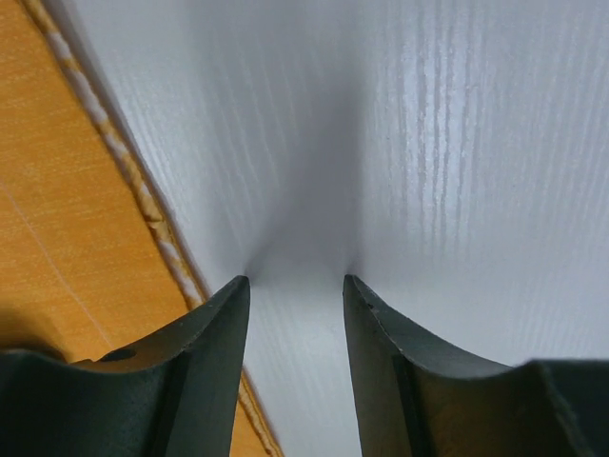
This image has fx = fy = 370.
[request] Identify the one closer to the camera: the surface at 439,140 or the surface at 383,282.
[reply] surface at 439,140
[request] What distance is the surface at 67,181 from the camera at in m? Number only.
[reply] 0.127
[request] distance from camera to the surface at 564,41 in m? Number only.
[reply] 0.103
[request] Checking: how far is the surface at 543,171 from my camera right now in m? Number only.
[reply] 0.121
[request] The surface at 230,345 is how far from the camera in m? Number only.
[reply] 0.111
